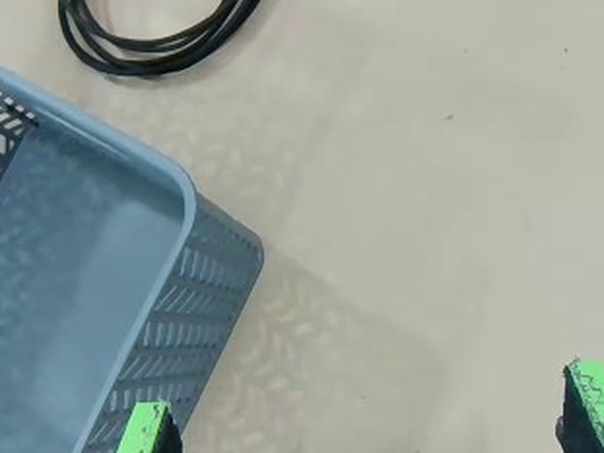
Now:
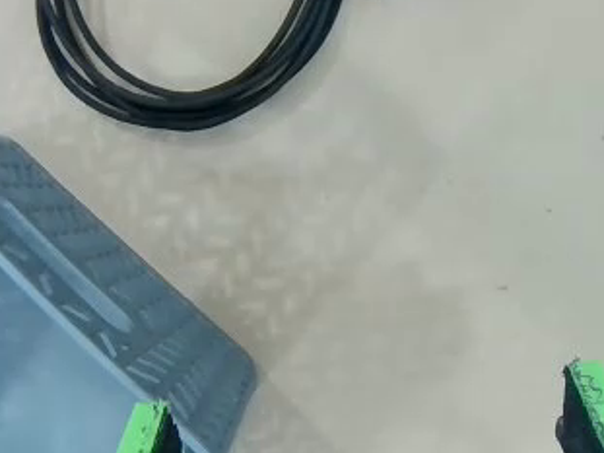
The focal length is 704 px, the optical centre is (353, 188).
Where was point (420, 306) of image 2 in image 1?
[385, 155]
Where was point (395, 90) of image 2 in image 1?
[327, 3]
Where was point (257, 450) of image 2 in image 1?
[272, 316]
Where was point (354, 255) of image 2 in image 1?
[321, 127]
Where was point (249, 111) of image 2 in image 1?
[223, 47]
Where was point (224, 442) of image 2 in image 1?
[212, 225]
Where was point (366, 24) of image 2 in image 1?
out of view
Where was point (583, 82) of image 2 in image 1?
out of view
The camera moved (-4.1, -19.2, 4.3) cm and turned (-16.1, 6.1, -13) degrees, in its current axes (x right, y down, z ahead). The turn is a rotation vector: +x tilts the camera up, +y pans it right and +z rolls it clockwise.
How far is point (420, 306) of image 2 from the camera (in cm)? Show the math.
Same point in image 1: (385, 155)
Lens distortion: small
Without the rotation = (385, 155) rotated by (16.1, -6.1, 13) degrees = (340, -50)
Disparity in y = -50 − 306 = -356 px
Pixels from centre = -50 − 188 = -238 px
Depth = (focal length × move down − pixels from centre × move ahead) ÷ disparity = (704 × (-19.2) − (-238) × 4.3) ÷ (-356) = (-13516.8 − (-1023.4)) ÷ (-356) = -12493.4 ÷ (-356) = 35.1 cm
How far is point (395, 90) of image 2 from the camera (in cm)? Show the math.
Same point in image 1: (327, 3)
Lens distortion: small
Without the rotation = (327, 3) rotated by (16.1, -6.1, 13) degrees = (316, -243)
Disparity in y = -243 − 90 = -333 px
Pixels from centre = -243 − 188 = -431 px
Depth = (focal length × move down − pixels from centre × move ahead) ÷ disparity = (704 × (-19.2) − (-431) × 4.3) ÷ (-333) = (-13516.8 − (-1853.3)) ÷ (-333) = -11663.5 ÷ (-333) = 35.0 cm
